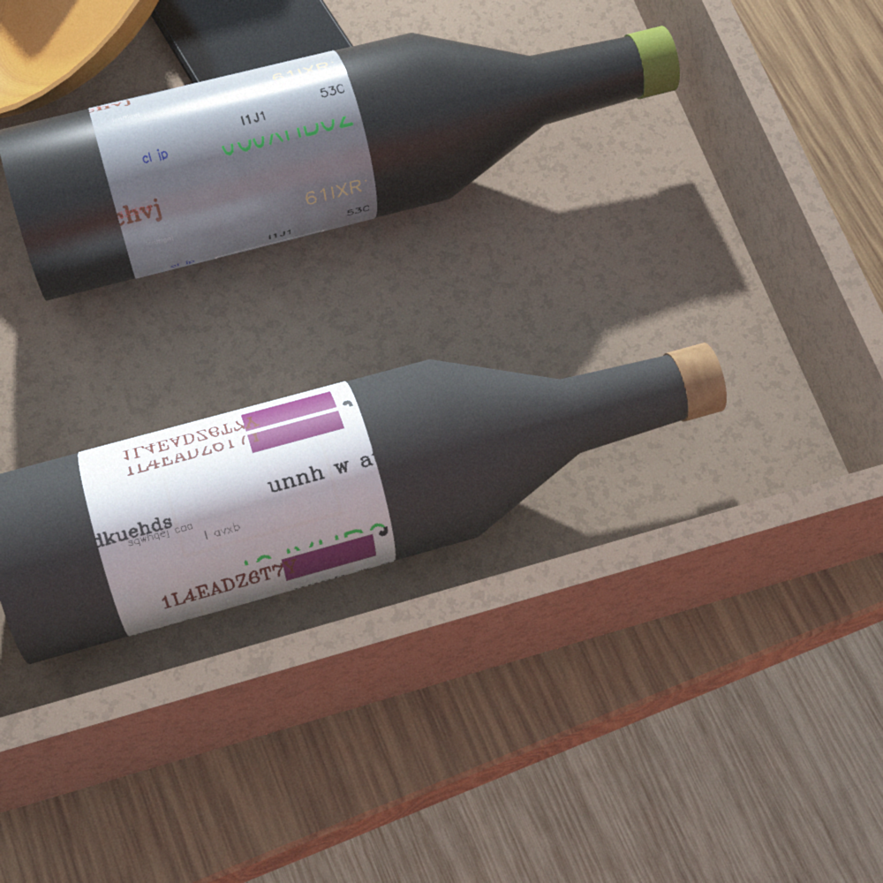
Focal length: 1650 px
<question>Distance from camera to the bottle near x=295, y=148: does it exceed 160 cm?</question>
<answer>no</answer>
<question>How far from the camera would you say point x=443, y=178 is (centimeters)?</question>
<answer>~72.7 cm</answer>
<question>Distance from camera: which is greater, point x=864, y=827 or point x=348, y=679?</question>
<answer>point x=864, y=827</answer>
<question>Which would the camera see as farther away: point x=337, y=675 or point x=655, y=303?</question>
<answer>point x=655, y=303</answer>
